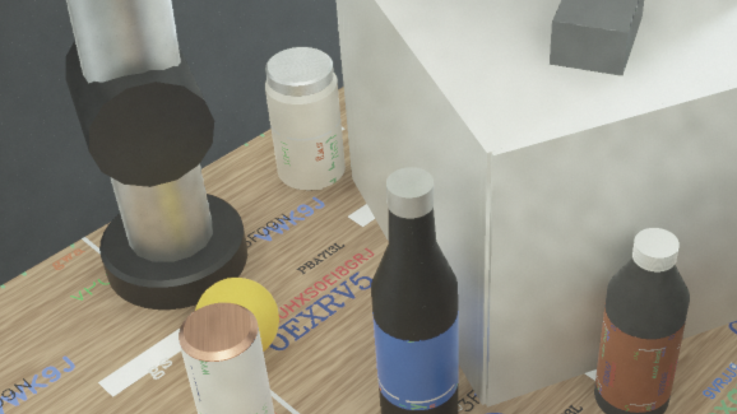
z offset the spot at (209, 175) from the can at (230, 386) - 33 cm.
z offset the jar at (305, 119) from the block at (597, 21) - 26 cm.
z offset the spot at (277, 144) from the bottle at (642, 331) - 27 cm.
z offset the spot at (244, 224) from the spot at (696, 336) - 14 cm.
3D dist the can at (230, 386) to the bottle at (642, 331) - 29 cm.
